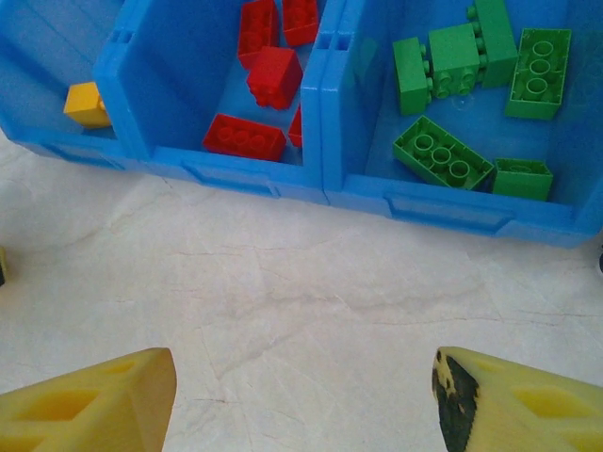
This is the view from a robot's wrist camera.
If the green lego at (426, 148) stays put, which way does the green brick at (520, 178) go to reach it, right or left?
left

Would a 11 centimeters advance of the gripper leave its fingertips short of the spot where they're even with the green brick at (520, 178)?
yep

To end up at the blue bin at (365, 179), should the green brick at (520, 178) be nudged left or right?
left

